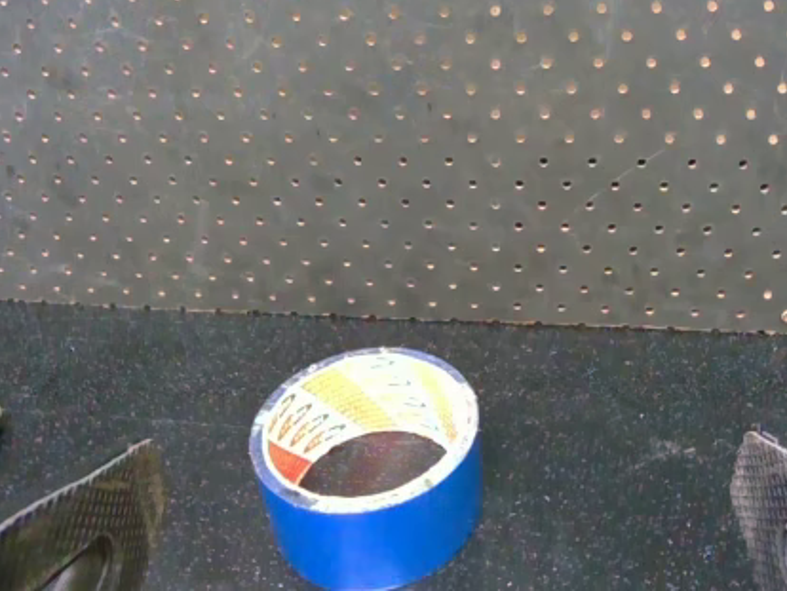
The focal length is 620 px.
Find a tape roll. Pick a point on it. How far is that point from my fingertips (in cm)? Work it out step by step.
Where the fingertips would meet: at (451, 446), depth ≈ 9.9 cm
Tape roll: at (365, 455), depth ≈ 29.7 cm
Ahead = object depth − fingertip depth = 29.7 − 9.9 = 19.8 cm
Right of the fingertips ≈ -4.0 cm
Down from the fingertips ≈ 6.5 cm
Total distance = √(ahead² + right² + down²) = √(19.8² + (-4.0)² + 6.5²) = 21.2 cm
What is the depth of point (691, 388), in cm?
32.6
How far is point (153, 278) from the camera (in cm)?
40.7
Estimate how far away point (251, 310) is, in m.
0.407
